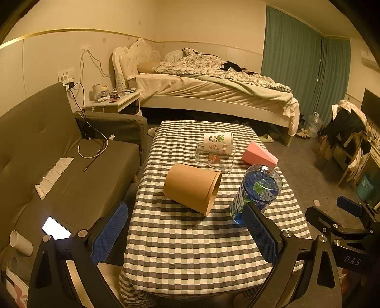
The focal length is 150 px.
**Question:** Estimate the real-world distance between the brown paper cup at <193, 187> and the pink cup at <259, 155>. [meters] Just the number.
**Answer:** 0.229

**Question:** The grey sofa at <95, 186> and the bed at <213, 90>: distance (meters)? Just the number.
**Answer:** 1.312

**Question:** Give the depth of the spot at <121, 188> relative to the camera. [meters] Just the number.
**Answer:** 0.666

**Question:** depth from camera for the checkered table at <190, 248>
[meters] Just the number.
**Answer:** 0.221

